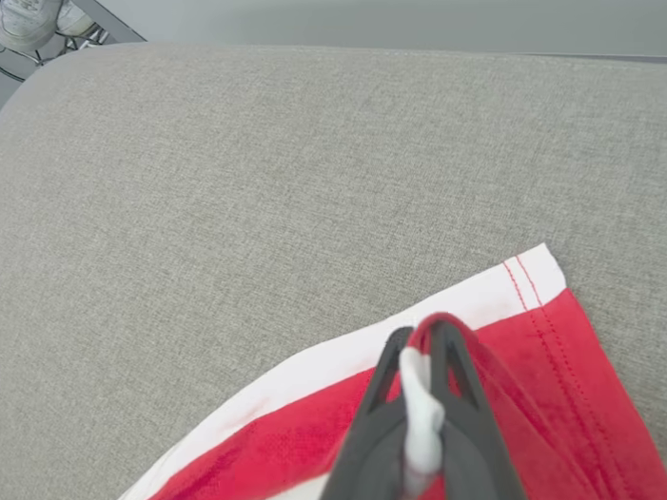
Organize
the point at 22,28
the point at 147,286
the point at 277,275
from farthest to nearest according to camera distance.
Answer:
the point at 22,28, the point at 147,286, the point at 277,275

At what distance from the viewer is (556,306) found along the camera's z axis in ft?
0.488

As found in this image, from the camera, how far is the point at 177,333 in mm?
248

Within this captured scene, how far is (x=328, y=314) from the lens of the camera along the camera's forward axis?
202mm

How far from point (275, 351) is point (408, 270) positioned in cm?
7.0

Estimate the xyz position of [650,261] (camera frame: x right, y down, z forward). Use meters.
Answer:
(0.105, 0.003, 0.140)

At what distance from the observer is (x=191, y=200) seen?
0.284 metres

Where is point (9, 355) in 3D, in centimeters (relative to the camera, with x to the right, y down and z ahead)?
(-21.0, 7.1, 33.5)

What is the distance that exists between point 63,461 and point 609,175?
0.987 ft

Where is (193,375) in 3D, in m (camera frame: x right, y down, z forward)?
(-0.066, 0.060, 0.231)

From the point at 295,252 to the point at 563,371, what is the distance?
13.1 cm

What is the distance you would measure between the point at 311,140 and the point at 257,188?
38mm

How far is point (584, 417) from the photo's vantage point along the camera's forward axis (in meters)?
0.131

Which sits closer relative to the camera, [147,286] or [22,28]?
[147,286]

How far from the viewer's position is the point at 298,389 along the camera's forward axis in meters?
0.186

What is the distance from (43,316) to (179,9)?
20.26 inches

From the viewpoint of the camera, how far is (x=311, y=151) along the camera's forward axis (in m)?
0.248

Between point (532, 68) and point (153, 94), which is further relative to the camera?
point (153, 94)

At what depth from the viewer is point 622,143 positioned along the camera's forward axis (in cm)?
16.4

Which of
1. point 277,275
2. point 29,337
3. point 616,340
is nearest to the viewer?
point 616,340

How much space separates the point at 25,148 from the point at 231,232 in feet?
0.938

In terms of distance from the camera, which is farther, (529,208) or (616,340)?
(529,208)

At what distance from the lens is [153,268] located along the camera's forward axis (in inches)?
10.98
